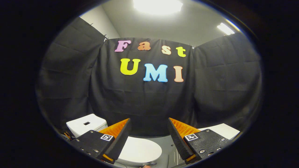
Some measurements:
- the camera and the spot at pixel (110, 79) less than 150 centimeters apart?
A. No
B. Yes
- B. Yes
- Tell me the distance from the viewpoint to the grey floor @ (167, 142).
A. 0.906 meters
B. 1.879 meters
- A. 0.906 meters
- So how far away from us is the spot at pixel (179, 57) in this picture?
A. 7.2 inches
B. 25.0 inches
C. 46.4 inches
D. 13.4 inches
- C. 46.4 inches
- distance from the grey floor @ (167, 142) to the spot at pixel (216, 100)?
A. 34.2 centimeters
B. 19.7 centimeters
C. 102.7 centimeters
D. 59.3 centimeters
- C. 102.7 centimeters
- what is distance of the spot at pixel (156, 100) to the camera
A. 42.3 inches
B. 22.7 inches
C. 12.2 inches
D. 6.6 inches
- A. 42.3 inches
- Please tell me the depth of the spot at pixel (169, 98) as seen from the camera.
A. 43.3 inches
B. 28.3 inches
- A. 43.3 inches
